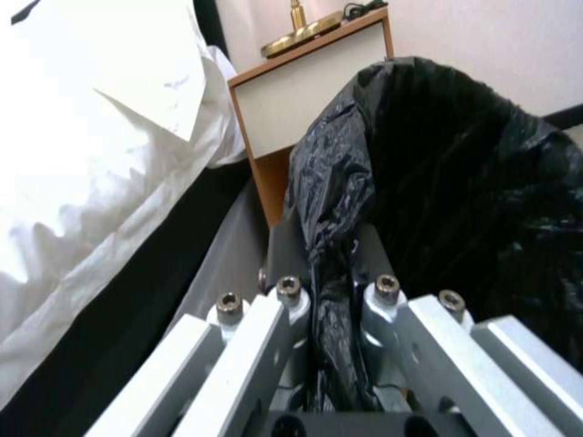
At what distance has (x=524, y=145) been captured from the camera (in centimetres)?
18.3

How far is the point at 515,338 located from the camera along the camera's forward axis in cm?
7.4

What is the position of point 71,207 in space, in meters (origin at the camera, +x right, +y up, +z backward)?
(-0.250, 0.008, -0.334)

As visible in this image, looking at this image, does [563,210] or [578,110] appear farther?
[578,110]

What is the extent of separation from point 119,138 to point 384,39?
541mm

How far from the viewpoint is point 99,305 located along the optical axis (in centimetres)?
39.7

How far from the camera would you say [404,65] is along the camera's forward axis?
0.480 ft

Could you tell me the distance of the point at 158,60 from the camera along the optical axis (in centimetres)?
46.1

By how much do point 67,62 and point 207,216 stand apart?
1.158 feet

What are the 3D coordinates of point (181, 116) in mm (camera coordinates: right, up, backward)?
(-177, 123, -478)

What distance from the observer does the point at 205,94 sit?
58.3cm

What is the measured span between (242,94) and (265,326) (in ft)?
2.329

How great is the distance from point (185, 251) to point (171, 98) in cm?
23.4

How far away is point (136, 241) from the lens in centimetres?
43.4

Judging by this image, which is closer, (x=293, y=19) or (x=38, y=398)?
(x=38, y=398)

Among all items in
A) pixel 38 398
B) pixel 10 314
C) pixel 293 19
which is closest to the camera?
pixel 10 314

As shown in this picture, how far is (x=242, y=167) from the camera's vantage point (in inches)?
37.88

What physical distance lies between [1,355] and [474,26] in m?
1.127

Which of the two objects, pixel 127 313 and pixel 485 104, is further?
pixel 127 313

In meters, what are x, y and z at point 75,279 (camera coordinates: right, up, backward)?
(-0.249, -0.054, -0.336)

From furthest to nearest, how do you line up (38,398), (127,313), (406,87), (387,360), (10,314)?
(127,313)
(38,398)
(10,314)
(406,87)
(387,360)

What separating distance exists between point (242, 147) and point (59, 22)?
451mm

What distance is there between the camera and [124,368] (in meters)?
0.421
